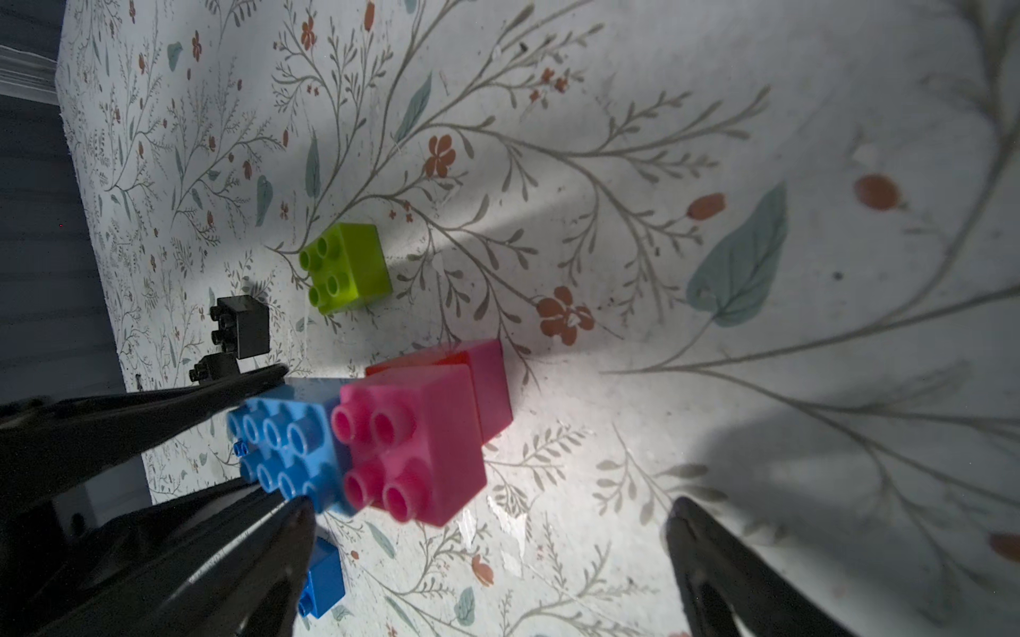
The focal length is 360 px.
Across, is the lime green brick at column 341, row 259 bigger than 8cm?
No.
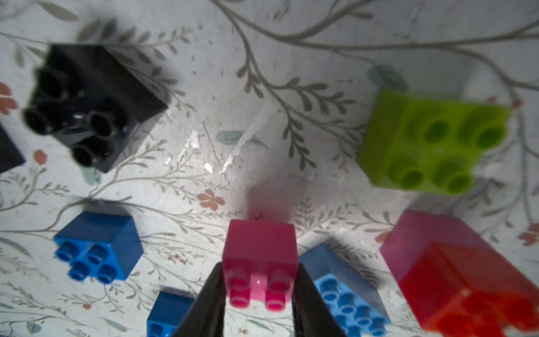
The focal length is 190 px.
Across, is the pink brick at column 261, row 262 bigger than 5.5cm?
No.
